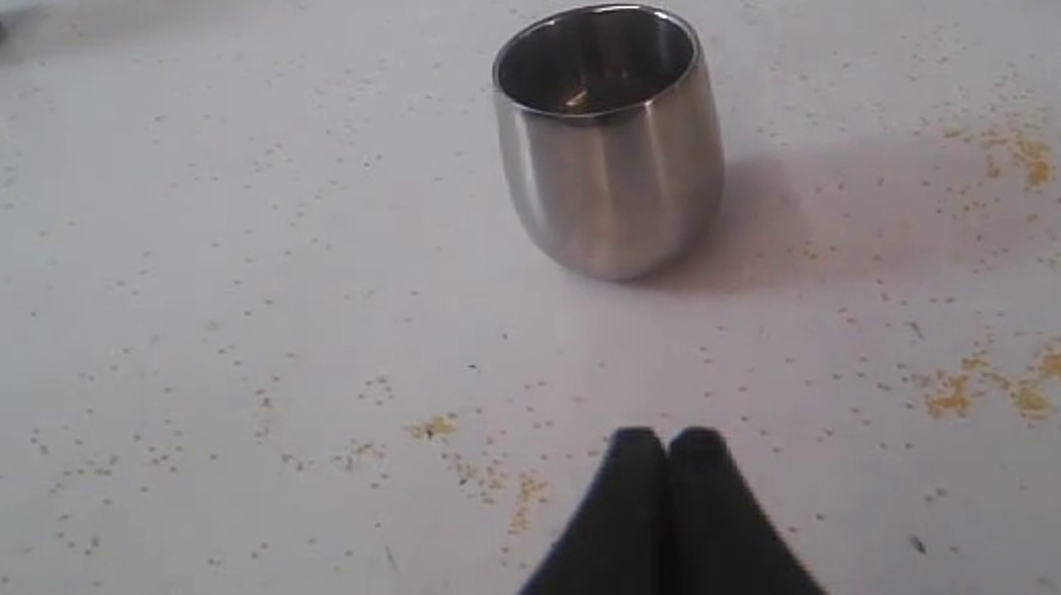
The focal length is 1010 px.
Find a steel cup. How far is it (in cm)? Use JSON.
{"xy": [610, 140], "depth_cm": 30.5}
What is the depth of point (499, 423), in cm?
31.2
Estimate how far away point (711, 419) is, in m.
0.303
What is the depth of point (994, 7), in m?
0.461
